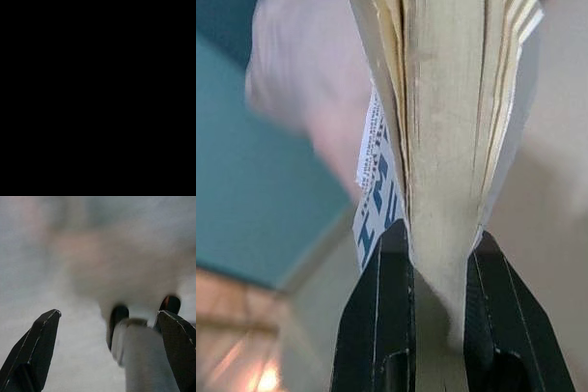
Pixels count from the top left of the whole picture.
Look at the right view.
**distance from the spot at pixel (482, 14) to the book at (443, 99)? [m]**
Approximately 0.018 metres.

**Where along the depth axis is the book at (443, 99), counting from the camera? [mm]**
Approximately 75 millimetres.

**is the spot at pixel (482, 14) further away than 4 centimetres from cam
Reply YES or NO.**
YES

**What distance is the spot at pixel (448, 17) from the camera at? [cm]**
Estimated at 7.3 centimetres.

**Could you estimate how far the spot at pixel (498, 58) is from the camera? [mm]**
Roughly 74 millimetres from the viewpoint.

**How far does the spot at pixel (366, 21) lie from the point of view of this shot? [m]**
0.077 metres or so.

